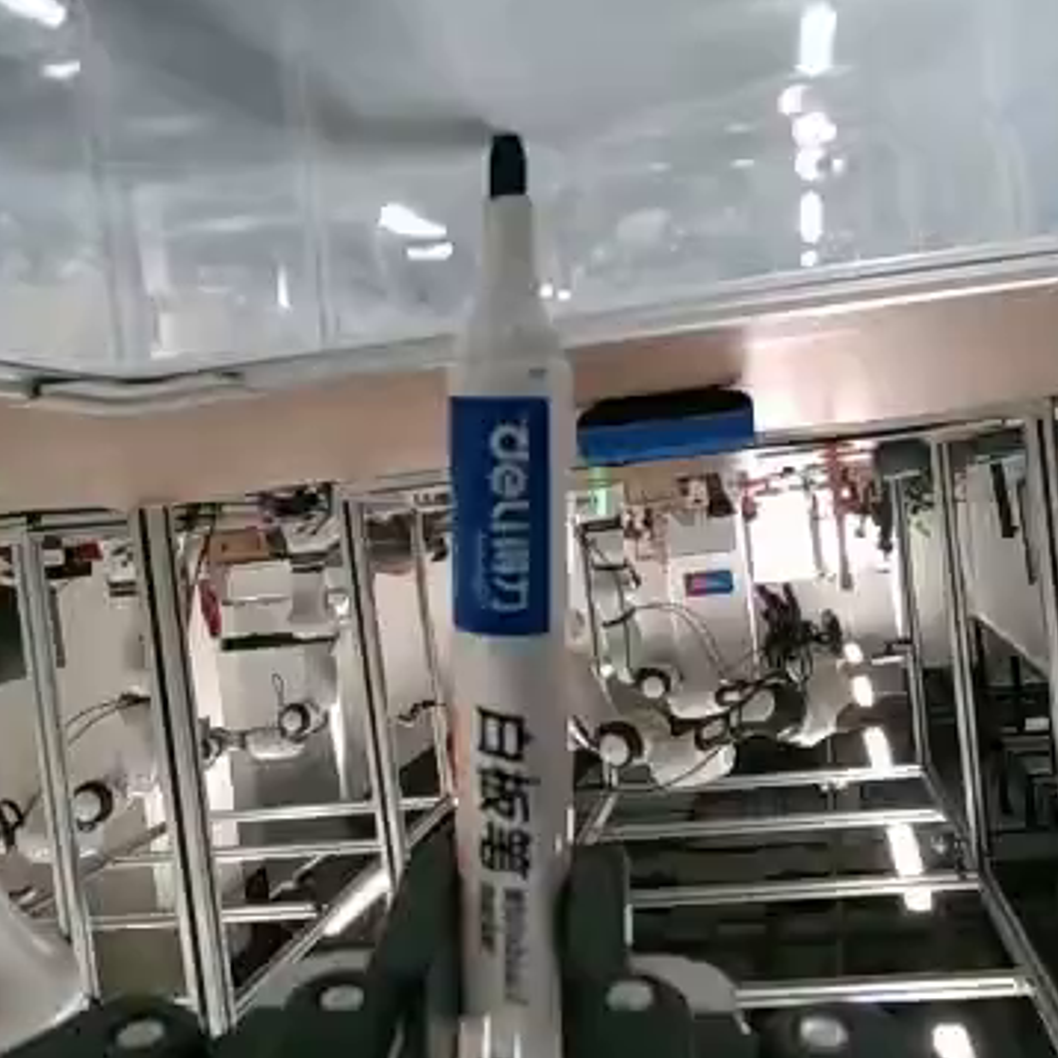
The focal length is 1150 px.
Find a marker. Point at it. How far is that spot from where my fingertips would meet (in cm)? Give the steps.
Where the fingertips would meet: pixel (520, 902), depth ≈ 15.6 cm
Marker: pixel (506, 695), depth ≈ 13.2 cm
Ahead = object depth - fingertip depth = 13.2 - 15.6 = -2.4 cm
Right of the fingertips ≈ 0.0 cm
Down from the fingertips ≈ -3.2 cm
Total distance = √(ahead² + right² + down²) = √((-2.4)² + 0.0² + (-3.2)²) = 4.0 cm
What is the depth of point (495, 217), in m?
0.13
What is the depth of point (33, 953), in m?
0.74
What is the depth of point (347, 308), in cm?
24.5
